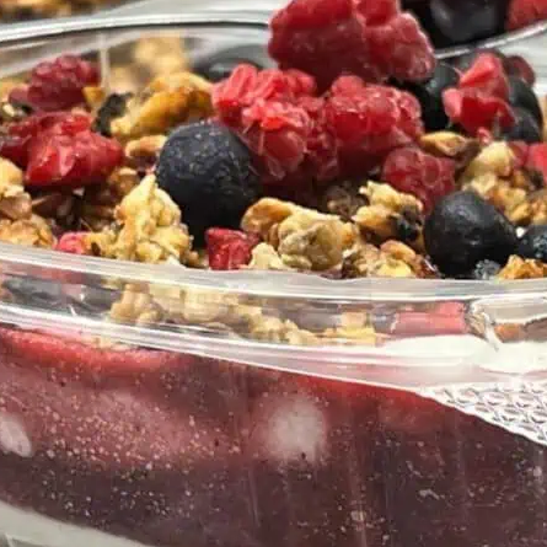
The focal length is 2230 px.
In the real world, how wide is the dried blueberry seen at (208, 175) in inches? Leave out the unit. 0.5
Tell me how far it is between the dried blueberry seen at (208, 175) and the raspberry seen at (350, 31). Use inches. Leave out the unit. 1.4
